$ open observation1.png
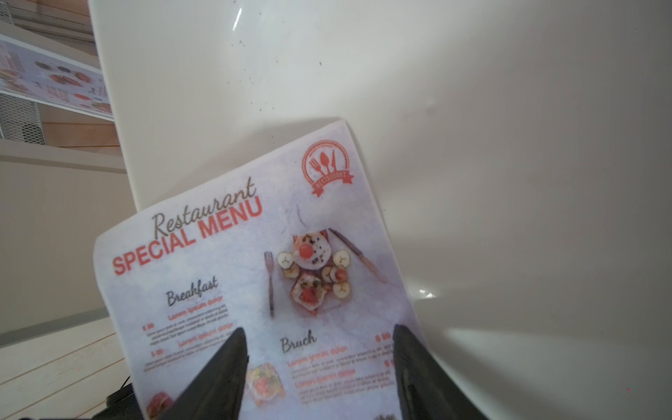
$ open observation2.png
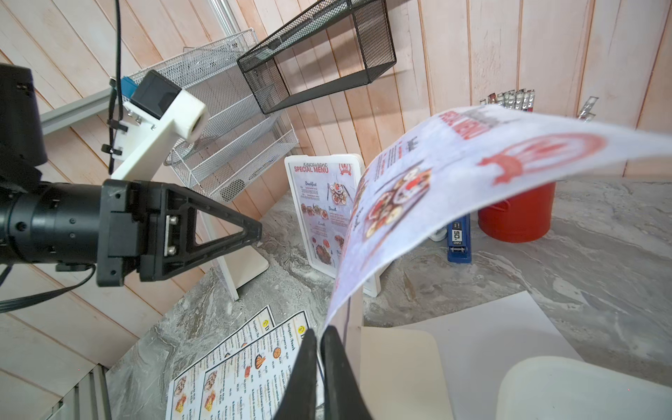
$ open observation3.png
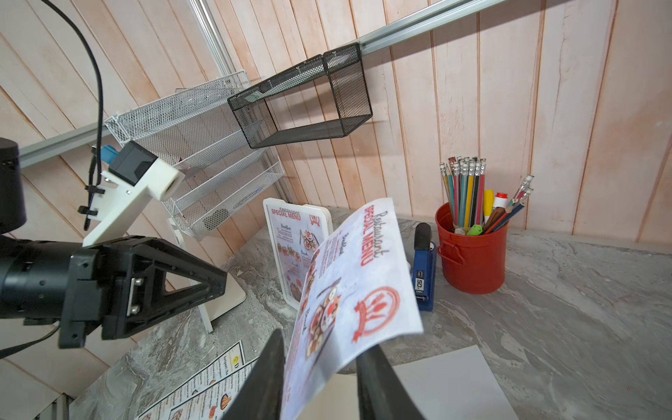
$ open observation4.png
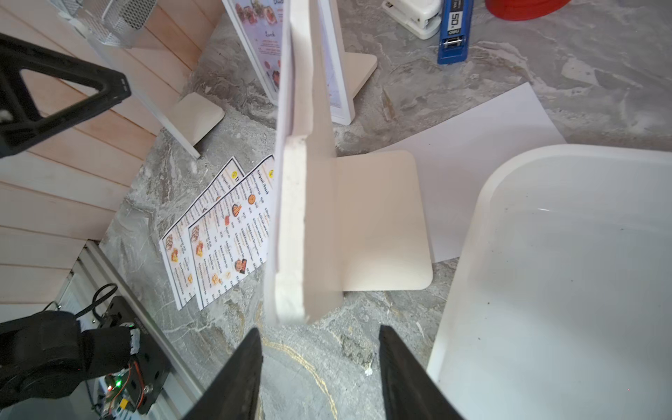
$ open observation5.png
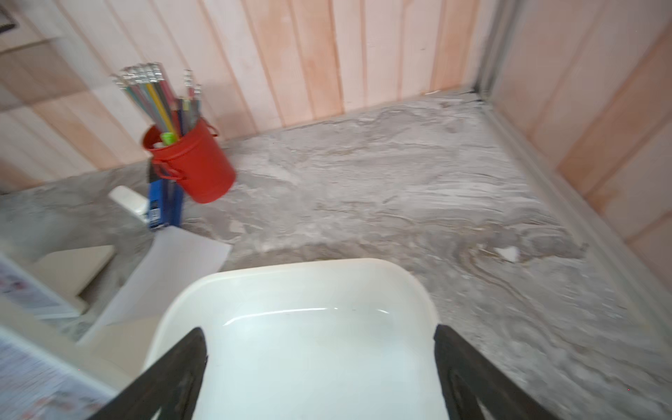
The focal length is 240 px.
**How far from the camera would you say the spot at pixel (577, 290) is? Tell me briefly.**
It's 9.2 inches away.

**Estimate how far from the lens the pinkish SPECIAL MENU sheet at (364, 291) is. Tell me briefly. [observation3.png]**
Around 3.7 inches.

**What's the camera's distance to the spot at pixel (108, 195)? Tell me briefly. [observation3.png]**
I'd estimate 8.1 inches.

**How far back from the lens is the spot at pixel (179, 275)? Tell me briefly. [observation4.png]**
Roughly 15.6 inches.

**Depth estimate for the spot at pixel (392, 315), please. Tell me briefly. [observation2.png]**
Roughly 14.0 inches.

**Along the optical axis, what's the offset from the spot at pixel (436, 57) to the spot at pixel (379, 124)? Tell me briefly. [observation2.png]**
The spot at pixel (379, 124) is farther by 5.9 inches.

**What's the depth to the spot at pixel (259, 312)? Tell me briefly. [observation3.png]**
It's about 20.5 inches away.

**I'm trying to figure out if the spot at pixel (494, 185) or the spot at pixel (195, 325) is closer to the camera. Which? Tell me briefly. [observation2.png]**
The closer one is the spot at pixel (494, 185).

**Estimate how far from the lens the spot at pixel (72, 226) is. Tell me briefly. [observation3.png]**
20.7 inches.

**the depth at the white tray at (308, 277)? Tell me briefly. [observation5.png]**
Somewhere near 9.3 inches.

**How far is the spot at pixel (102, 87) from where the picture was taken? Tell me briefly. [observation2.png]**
The depth is 20.3 inches.

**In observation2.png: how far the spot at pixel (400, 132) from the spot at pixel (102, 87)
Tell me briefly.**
~27.2 inches

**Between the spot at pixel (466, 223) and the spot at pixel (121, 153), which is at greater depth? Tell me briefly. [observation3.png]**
The spot at pixel (466, 223), it's more distant.

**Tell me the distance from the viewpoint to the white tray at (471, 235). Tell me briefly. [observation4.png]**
The white tray at (471, 235) sits about 6.8 inches away.

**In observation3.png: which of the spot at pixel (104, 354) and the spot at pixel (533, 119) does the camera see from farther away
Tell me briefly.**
I think the spot at pixel (104, 354).

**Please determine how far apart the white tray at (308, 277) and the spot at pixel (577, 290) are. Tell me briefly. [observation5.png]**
About 10.6 inches apart.

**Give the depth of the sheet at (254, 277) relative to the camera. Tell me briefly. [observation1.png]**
Depth: 4.1 inches.

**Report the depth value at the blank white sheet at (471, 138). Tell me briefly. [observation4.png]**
10.2 inches, roughly.

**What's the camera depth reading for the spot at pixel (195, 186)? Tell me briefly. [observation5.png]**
The depth is 15.2 inches.

